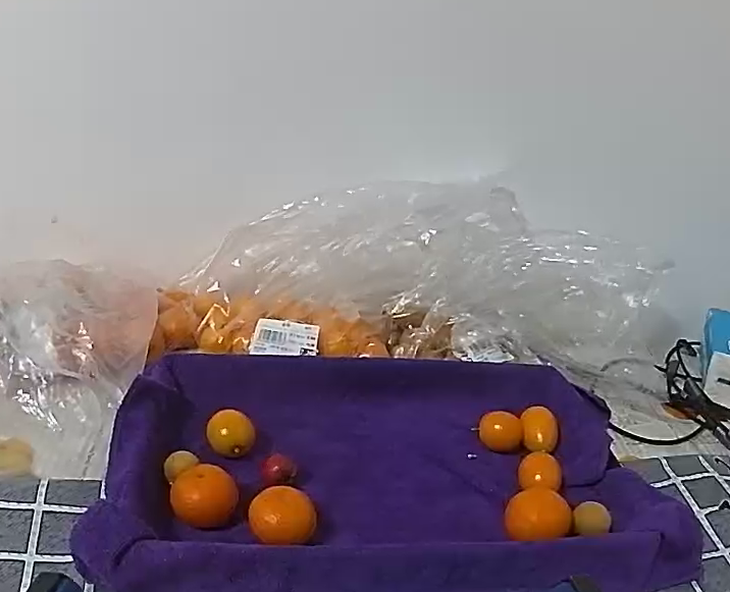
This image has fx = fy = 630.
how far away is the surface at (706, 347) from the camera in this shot around 632 millimeters
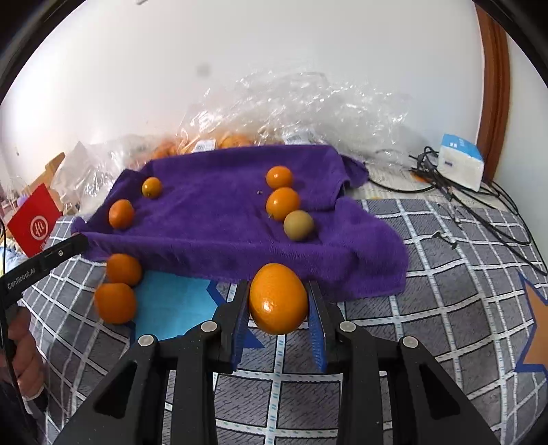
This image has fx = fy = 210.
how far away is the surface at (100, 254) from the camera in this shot around 190 millimeters
